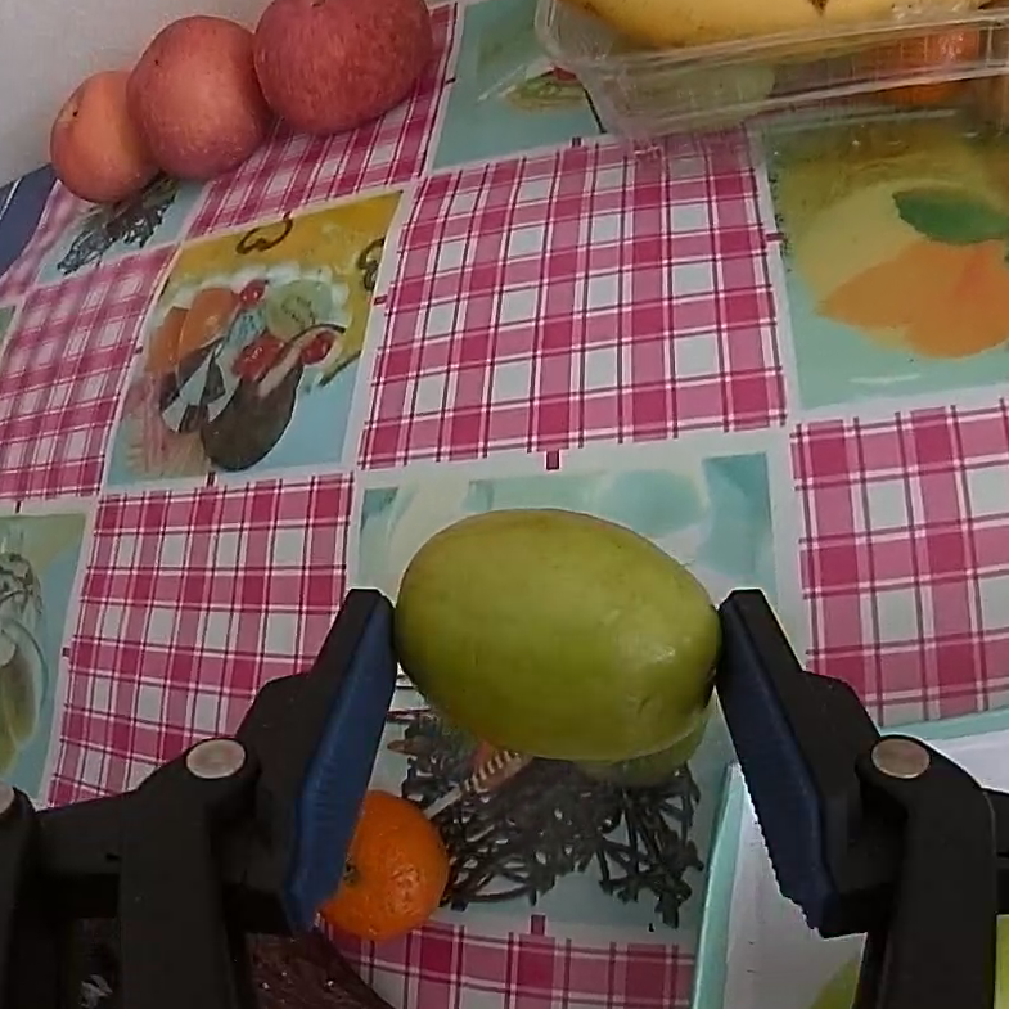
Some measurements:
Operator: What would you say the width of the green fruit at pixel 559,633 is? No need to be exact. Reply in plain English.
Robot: A gripper closing on the green fruit at pixel 559,633 needs an opening of about 2 in.
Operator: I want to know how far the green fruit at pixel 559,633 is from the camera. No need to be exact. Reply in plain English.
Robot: The camera is separated from the green fruit at pixel 559,633 by 4 in.
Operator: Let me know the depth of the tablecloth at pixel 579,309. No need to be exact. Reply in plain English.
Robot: The tablecloth at pixel 579,309 has a depth from the camera of 9 in.
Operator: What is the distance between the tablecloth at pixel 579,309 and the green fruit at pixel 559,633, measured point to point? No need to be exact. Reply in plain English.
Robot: From the tablecloth at pixel 579,309 to the green fruit at pixel 559,633 it is 5 in.
